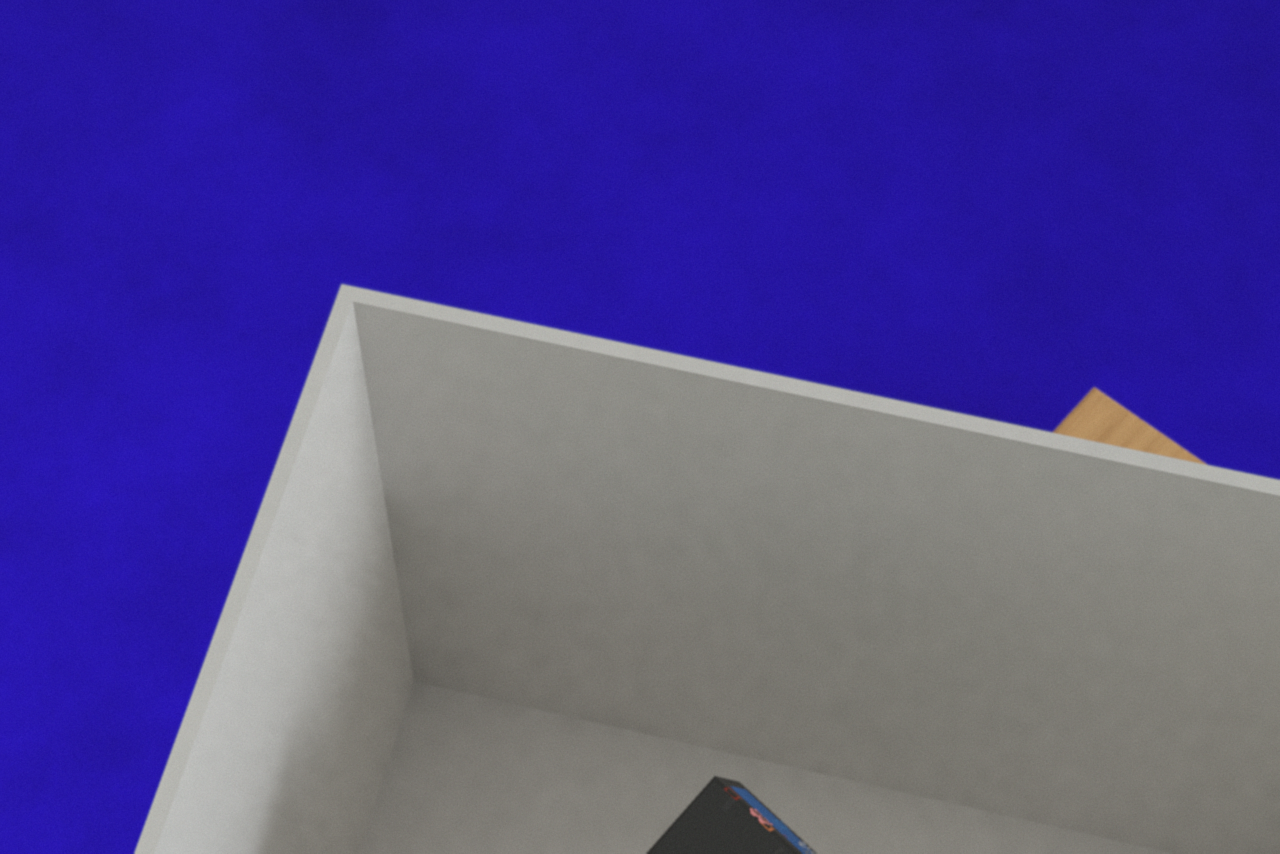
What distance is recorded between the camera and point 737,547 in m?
0.74

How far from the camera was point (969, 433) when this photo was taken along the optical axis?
2.163 ft

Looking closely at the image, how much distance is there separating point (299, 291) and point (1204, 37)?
342 mm

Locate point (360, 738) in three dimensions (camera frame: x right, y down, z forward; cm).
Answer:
(-8.2, 9.1, 79.9)

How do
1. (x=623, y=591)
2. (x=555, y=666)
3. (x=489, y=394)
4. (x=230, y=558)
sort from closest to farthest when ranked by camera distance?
1. (x=489, y=394)
2. (x=623, y=591)
3. (x=555, y=666)
4. (x=230, y=558)

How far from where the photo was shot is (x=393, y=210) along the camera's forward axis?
3.149 feet

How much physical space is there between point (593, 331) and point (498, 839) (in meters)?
0.19

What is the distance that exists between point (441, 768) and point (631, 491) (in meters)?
0.16

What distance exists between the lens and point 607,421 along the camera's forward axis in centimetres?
69.6

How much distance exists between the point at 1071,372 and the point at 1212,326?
0.05m

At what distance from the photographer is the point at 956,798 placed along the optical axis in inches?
33.01

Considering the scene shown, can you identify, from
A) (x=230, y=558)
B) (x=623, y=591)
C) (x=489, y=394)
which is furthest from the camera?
(x=230, y=558)

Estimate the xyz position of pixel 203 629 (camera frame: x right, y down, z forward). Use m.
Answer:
(-0.140, 0.065, 0.876)

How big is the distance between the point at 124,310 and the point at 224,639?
33.2 centimetres

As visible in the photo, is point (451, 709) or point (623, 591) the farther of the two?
point (451, 709)

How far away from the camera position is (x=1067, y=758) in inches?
31.35

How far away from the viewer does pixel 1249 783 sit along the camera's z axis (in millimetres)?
781

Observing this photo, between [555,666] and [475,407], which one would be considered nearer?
[475,407]

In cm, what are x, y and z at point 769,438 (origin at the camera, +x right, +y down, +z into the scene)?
(3.2, 0.3, 68.4)

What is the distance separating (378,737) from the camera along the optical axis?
32.51 inches

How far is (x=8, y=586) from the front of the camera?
2.899 feet

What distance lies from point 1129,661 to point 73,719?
1.096 feet
